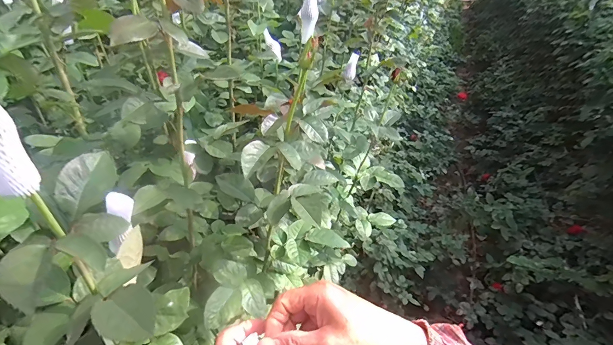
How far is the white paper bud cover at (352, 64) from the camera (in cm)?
88.7
